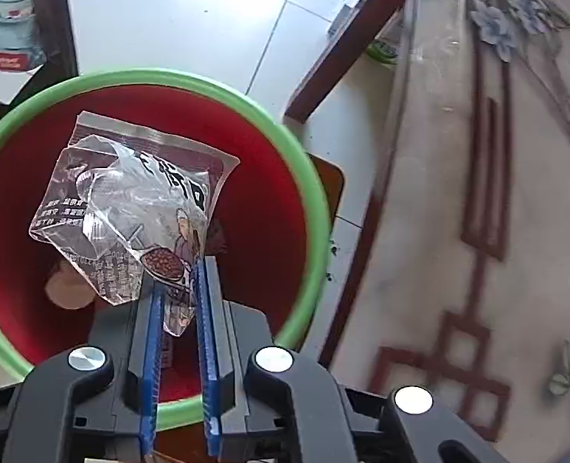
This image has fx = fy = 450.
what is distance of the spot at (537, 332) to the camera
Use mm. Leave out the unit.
271
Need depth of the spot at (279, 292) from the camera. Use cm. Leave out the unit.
32.7
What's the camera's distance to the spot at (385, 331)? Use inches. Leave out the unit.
9.5
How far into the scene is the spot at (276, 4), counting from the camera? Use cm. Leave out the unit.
122.5
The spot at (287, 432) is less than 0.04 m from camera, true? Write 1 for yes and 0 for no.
0
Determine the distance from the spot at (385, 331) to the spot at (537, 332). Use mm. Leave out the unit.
124
